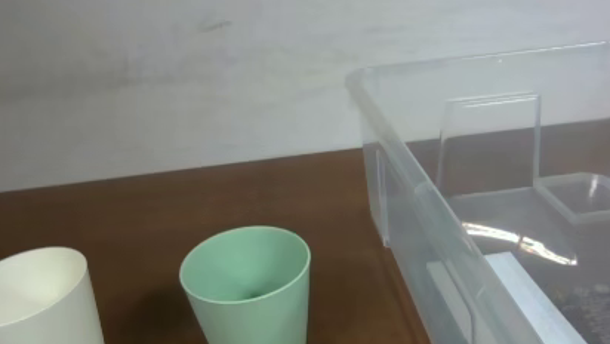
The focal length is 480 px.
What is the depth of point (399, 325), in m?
0.348
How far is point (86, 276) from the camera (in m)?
0.295
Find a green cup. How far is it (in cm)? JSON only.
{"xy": [245, 269], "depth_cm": 33.0}
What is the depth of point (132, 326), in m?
0.375
